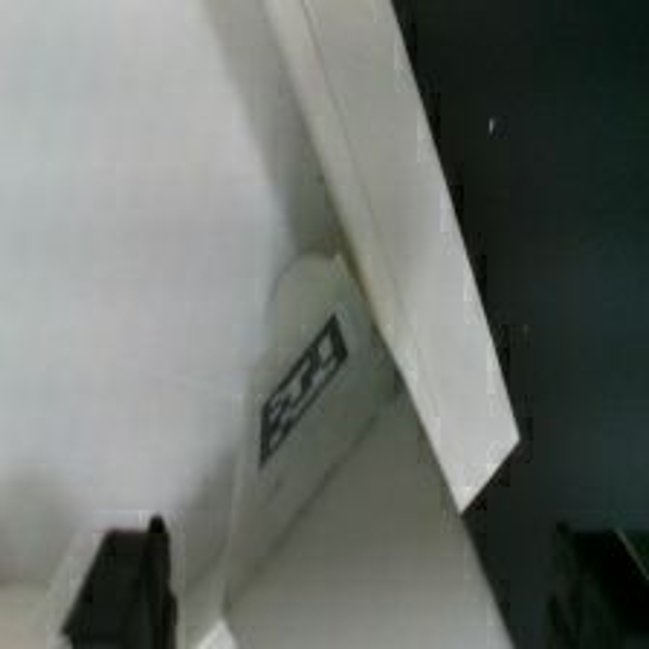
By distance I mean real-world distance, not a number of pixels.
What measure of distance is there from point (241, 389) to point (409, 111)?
74 mm

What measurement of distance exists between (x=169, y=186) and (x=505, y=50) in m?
0.114

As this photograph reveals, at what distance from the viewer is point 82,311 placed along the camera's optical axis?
0.143 meters

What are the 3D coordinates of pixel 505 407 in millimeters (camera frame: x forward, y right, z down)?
(141, 54, 15)

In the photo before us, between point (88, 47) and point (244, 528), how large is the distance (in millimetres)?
105

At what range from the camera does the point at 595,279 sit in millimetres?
172

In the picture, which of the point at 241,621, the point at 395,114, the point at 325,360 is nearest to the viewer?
the point at 241,621

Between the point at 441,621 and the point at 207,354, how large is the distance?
0.102 meters

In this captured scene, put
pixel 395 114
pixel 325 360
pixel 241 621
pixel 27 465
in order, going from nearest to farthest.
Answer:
pixel 241 621
pixel 325 360
pixel 395 114
pixel 27 465

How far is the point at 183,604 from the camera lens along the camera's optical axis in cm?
15.6

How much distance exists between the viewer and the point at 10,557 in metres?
0.149

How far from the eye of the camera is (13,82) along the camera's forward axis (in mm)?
132

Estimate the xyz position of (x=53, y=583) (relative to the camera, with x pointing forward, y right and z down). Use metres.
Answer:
(0.152, -0.091, 0.049)

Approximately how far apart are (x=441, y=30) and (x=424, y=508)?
0.113 m

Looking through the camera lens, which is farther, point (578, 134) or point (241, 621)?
point (578, 134)

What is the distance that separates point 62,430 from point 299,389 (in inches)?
3.82

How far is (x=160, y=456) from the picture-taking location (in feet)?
0.500

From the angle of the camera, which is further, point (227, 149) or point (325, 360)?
point (227, 149)

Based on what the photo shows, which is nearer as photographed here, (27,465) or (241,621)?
(241,621)

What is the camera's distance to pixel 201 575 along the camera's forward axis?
0.522ft

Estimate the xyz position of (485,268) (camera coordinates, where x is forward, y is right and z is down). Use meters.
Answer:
(0.165, 0.056, -0.010)

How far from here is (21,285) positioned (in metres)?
0.139

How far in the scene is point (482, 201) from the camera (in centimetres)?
16.2
